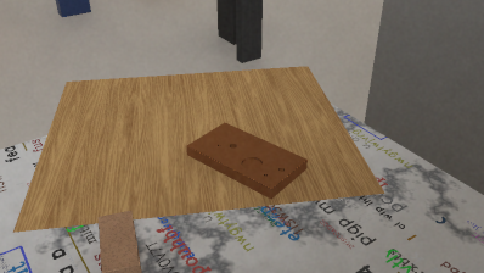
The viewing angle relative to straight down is 56°.
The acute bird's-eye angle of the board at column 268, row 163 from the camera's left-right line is 40°.
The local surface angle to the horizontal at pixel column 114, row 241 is 0°.
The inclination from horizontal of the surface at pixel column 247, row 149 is 0°.
